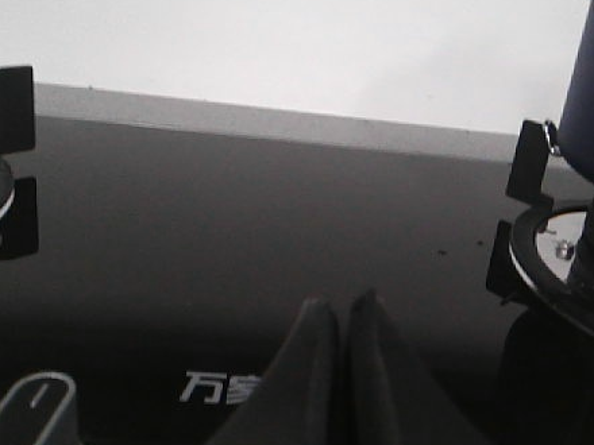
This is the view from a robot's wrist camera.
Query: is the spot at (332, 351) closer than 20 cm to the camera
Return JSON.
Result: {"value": true}
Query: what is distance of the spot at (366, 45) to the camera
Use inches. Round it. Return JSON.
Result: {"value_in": 21}
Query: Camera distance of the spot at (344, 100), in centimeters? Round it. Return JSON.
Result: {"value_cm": 56}
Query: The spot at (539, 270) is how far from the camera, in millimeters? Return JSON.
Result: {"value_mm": 321}
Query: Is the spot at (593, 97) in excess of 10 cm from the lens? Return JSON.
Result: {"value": true}
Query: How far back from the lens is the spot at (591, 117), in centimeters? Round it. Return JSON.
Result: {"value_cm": 29}
